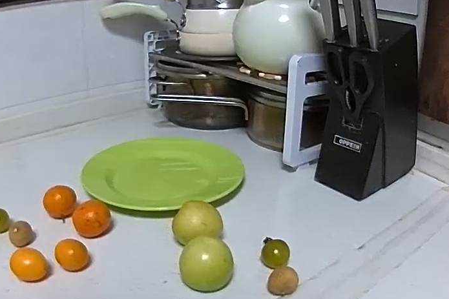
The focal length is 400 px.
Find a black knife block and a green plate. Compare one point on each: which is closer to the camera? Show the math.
Black knife block: pixel (367, 153), depth ~ 46.1 cm
Green plate: pixel (155, 173), depth ~ 55.7 cm
Comparison: 46.1 < 55.7
Closer to the camera: black knife block
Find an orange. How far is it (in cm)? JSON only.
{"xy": [73, 255], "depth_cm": 36.8}
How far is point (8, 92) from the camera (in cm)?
68.0
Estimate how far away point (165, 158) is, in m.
0.600
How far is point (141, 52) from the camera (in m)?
0.800
